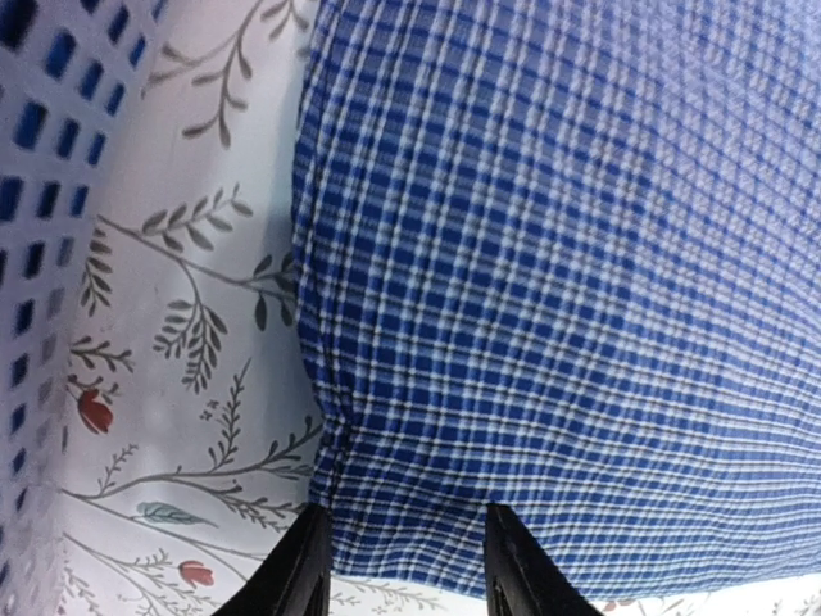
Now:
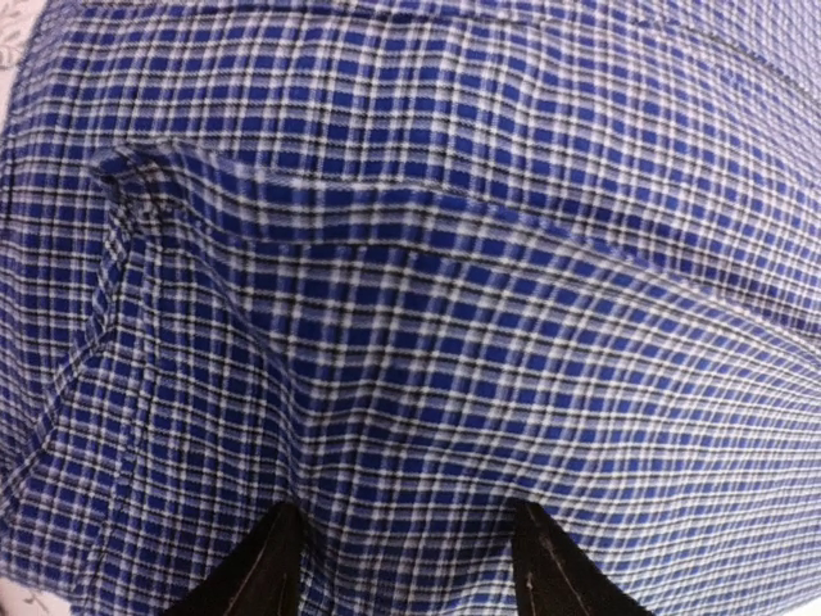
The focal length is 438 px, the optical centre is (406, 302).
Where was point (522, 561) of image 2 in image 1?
on the gripper
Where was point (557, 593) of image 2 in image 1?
on the gripper
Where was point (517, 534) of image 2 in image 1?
on the gripper
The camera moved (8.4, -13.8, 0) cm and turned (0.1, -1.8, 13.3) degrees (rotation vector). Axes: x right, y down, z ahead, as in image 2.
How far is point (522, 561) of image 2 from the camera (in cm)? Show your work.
In image 1: it moves with the camera, so can't triangulate
Depth by eye ≈ 8.4 cm
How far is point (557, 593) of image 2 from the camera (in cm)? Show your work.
In image 1: it moves with the camera, so can't triangulate
Depth by eye ≈ 6.3 cm
